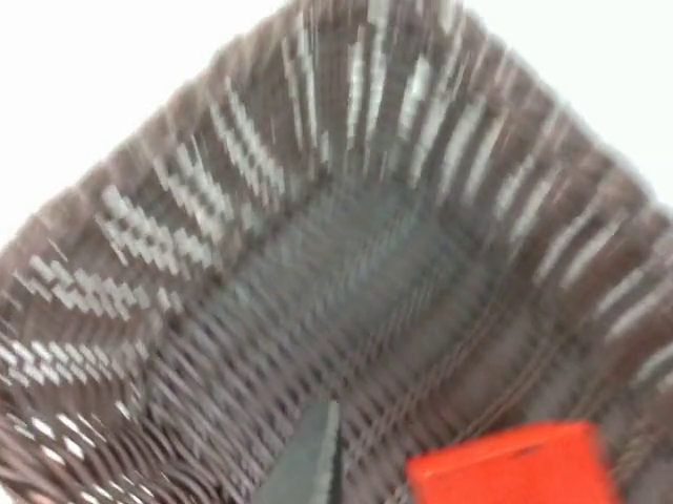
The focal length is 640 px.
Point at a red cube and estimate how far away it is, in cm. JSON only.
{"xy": [510, 470], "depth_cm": 17.4}
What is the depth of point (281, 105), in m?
0.214
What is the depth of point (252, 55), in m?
0.197
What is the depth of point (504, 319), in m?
0.233
